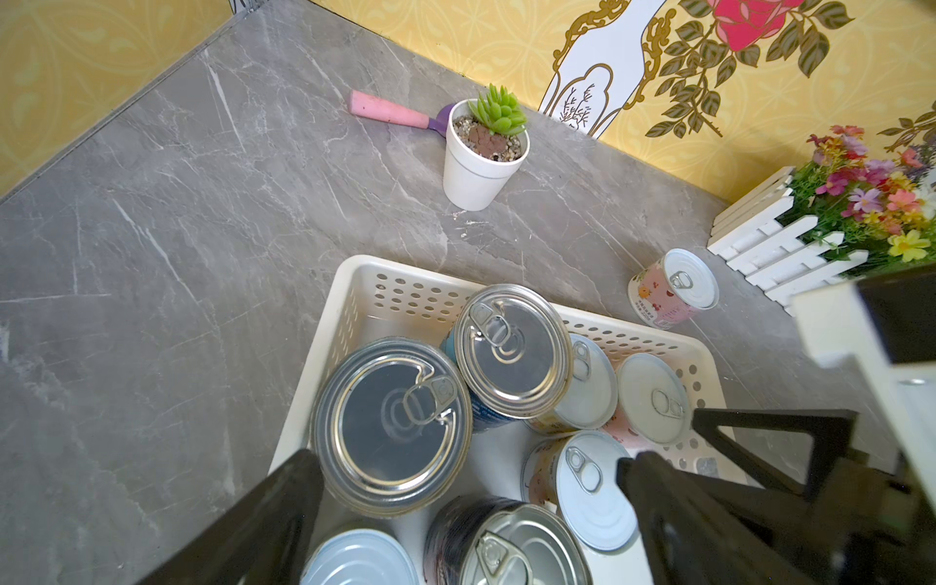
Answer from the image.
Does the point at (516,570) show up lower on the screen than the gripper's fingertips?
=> Yes.
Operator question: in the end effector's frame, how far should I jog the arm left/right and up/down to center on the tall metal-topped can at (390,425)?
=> 4.3 centimeters left, 5.8 centimeters down.
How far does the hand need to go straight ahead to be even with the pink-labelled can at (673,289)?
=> ~26.2 centimeters.
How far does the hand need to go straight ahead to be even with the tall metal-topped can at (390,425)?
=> ~6.4 centimeters.
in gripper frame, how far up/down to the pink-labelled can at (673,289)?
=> 8.3 centimeters down.
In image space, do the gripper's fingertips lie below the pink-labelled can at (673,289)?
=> Yes.
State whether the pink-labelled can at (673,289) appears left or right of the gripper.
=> Right.
